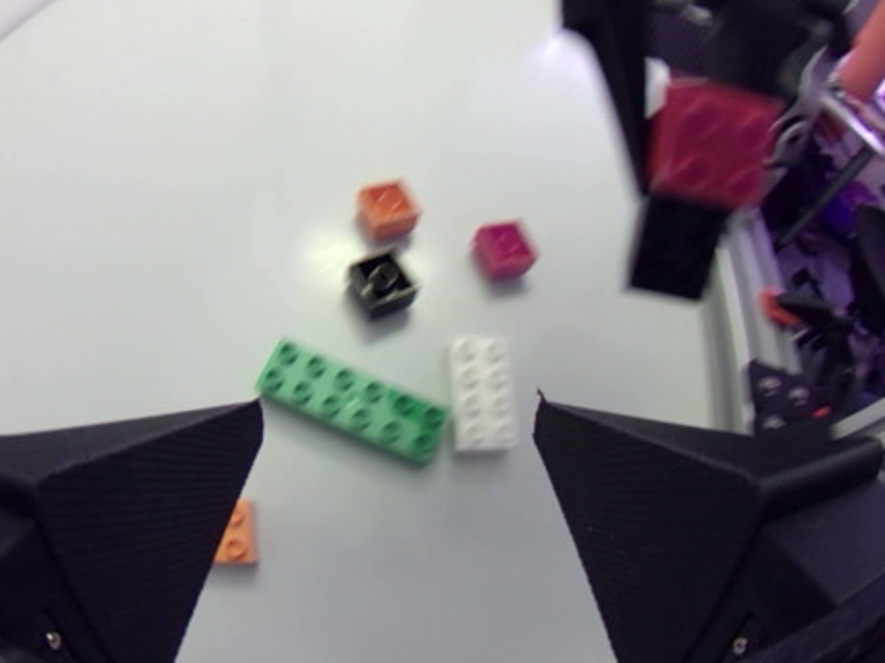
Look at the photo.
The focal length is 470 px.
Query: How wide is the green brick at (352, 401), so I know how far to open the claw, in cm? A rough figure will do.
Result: 3cm
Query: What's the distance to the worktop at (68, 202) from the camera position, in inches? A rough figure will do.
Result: 12in
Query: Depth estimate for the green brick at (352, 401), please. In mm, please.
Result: 236mm
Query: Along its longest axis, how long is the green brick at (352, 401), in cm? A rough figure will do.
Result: 10cm
